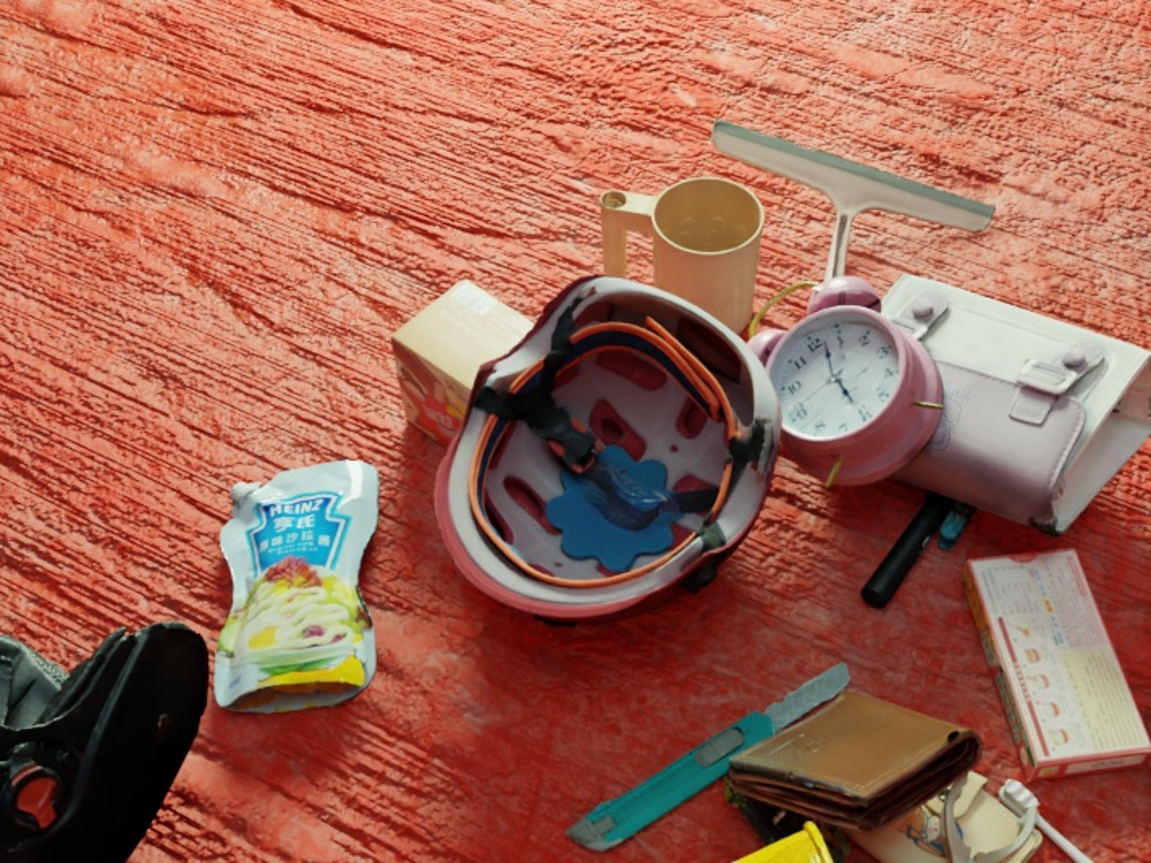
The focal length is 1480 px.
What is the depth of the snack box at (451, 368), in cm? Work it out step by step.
Edges: (492, 295), (406, 417)
Physical size ~ 10.8 cm
Apparent size = sqrt((492 - 406)**2 + (417 - 295)**2) = 149 px
Distance from the camera = focal length * physical size / apparent size = 1480 * 10.8 / 149 = 107.3 cm
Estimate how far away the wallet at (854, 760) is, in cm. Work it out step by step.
Edges: (729, 780), (980, 739)
Physical size ~ 14.7 cm
Apparent size = sqrt((980 - 729)**2 + (780 - 739)**2) = 254 px
Distance from the camera = focal length * physical size / apparent size = 1480 * 14.7 / 254 = 85.7 cm
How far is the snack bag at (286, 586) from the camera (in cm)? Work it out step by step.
Edges: (299, 468), (296, 710)
Physical size ~ 16.5 cm
Apparent size = sqrt((299 - 296)**2 + (710 - 468)**2) = 242 px
Distance from the camera = focal length * physical size / apparent size = 1480 * 16.5 / 242 = 100.9 cm
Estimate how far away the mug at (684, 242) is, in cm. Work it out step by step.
Edges: (603, 254), (759, 254)
Physical size ~ 12.0 cm
Apparent size = 759 - 603 = 156 px
Distance from the camera = focal length * physical size / apparent size = 1480 * 12.0 / 156 = 113.8 cm
